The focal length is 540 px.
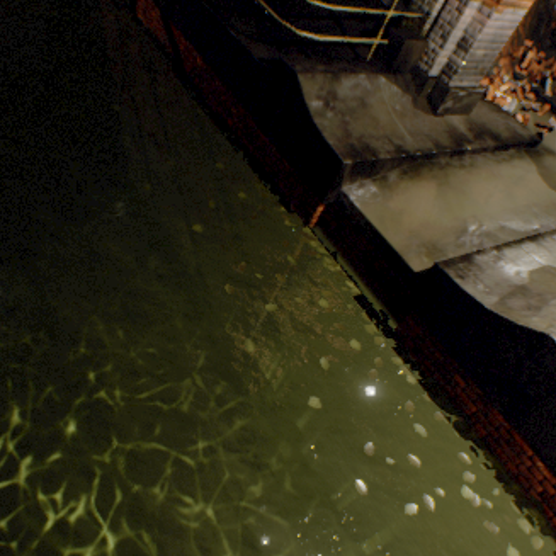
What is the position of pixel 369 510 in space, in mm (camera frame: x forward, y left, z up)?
(7498, -1260, -3270)

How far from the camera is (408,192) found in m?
7.13

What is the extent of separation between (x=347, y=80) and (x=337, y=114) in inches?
24.0

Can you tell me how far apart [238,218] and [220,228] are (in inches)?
24.2

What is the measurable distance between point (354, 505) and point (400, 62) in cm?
631

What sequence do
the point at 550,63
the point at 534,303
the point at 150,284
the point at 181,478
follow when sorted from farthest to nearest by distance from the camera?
the point at 550,63 > the point at 150,284 > the point at 181,478 > the point at 534,303

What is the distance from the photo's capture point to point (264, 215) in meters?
8.13

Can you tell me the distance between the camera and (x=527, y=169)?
28.1ft

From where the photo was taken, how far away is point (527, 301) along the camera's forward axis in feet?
18.7

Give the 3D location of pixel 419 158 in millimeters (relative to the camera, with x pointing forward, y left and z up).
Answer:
(7494, -1831, 1544)

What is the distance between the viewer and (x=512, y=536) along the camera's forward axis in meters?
5.77

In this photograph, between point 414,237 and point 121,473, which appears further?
point 121,473

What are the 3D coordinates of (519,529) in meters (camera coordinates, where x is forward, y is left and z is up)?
(5.69, -2.49, -2.64)

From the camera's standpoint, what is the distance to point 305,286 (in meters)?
8.01

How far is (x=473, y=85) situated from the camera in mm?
8381

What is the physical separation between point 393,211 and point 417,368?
1936 mm

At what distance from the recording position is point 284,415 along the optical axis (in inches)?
349

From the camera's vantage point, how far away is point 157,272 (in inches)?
412

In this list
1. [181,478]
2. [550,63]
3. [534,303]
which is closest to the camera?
[534,303]

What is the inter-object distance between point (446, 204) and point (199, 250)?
177 inches

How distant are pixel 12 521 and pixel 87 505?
3.43ft

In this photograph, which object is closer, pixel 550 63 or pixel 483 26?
pixel 483 26

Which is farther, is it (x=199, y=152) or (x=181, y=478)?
(x=199, y=152)
